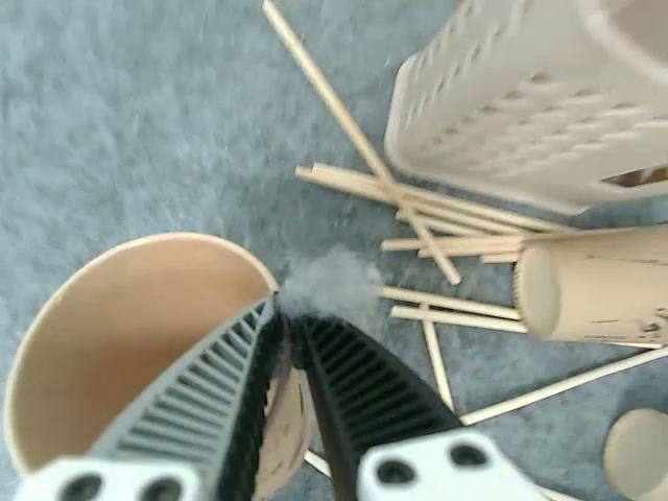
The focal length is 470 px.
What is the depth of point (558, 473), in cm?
27.7
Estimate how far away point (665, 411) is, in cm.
28.7
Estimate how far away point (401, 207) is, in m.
0.250
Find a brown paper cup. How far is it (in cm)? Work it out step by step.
Pixel: (597, 287)
Edge pixels: (591, 236), (591, 339)
Apparent span = 339 − 236 = 103 px
Physical span ≈ 5.3 cm
Distance from the camera = focal length × physical span / apparent span = 470 × 5.3 / 103 = 24.2 cm
